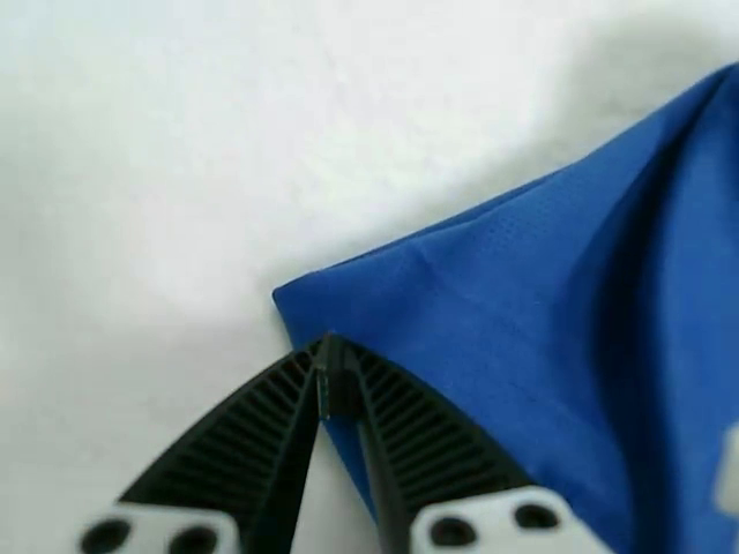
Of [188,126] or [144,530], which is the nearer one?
[144,530]

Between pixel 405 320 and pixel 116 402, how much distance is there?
0.305ft

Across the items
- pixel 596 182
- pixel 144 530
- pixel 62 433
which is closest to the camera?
pixel 144 530

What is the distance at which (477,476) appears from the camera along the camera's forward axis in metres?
0.085

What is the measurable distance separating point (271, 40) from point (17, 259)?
102 millimetres

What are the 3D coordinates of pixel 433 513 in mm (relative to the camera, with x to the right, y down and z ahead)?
(9, 33, 75)

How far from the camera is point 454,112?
0.477 feet

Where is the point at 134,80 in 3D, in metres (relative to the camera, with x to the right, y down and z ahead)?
(-0.068, -0.058, 0.153)

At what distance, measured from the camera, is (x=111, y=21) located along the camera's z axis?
0.152 meters

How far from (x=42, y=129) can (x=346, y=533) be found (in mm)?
152

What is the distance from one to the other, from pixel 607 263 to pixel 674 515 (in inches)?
2.70

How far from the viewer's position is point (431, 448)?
0.091 meters

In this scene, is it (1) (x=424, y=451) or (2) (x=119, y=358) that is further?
(2) (x=119, y=358)

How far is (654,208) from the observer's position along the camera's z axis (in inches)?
5.36

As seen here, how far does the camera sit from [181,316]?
0.156 meters

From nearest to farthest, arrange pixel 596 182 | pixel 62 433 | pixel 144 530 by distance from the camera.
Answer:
pixel 144 530 → pixel 596 182 → pixel 62 433

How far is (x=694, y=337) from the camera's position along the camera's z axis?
0.134 meters

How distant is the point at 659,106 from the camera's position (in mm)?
140

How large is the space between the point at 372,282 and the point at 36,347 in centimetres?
10.8

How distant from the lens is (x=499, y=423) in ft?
0.464

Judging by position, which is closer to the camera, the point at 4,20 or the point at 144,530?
the point at 144,530

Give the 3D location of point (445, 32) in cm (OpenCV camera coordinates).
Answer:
(2.1, -6.8, 14.4)

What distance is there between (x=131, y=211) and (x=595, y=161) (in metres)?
0.131
